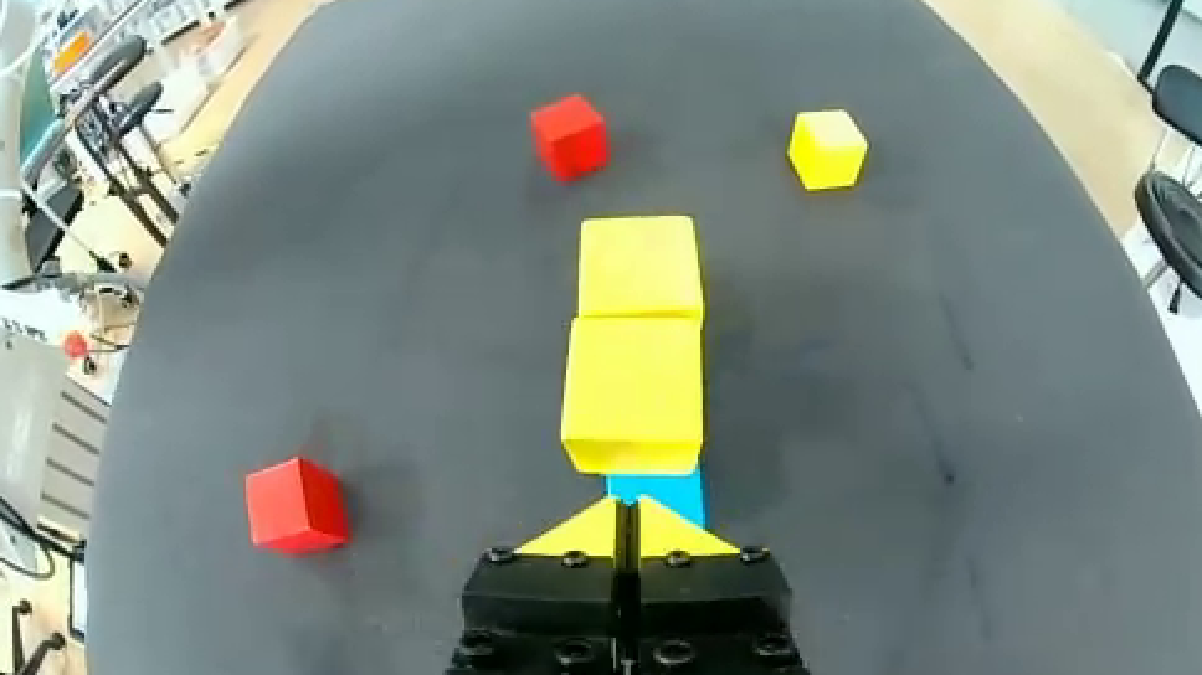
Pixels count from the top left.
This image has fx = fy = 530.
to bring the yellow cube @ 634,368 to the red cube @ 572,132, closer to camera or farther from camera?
farther

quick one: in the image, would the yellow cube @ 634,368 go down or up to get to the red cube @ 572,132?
up

